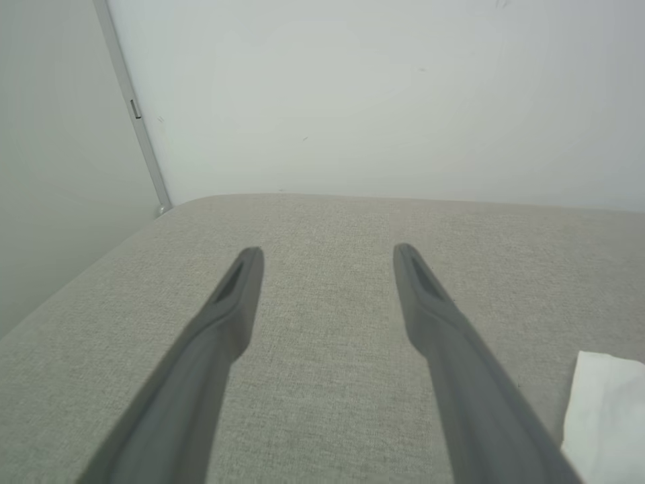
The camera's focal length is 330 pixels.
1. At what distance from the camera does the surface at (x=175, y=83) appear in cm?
around 64 centimeters
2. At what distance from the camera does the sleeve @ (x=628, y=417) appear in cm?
around 18 centimeters
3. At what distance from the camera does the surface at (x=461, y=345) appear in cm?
around 7 centimeters
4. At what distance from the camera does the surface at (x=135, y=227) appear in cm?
around 70 centimeters
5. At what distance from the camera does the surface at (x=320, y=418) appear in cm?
around 20 centimeters
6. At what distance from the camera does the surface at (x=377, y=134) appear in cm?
around 60 centimeters
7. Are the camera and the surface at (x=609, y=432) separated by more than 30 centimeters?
no
